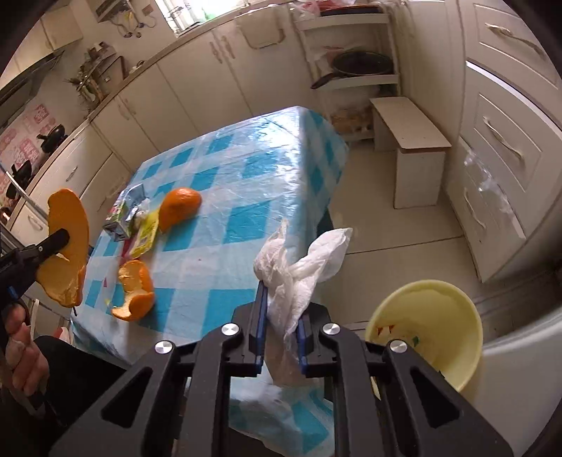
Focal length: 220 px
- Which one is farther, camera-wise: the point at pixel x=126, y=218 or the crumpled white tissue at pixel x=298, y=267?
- the point at pixel x=126, y=218
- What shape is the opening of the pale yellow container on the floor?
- The opening is round.
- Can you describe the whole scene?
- A table with a blue and white checked cover stands in a kitchen lined with pale cabinets and drawers. Orange objects and some packaging lie on the table, while a crumpled white item is at the dark gripper in front. A pale yellow round container and a small bench are on the tiled floor.
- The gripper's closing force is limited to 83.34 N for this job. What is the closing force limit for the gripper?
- 83.34 N
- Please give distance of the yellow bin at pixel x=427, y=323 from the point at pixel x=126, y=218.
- 64.4 centimetres
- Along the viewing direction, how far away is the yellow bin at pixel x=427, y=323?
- 37.3 centimetres
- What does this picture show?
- It shows a kitchen with a table under a blue and white checked cover, several orange items on it, and dark gripper parts in the foreground.
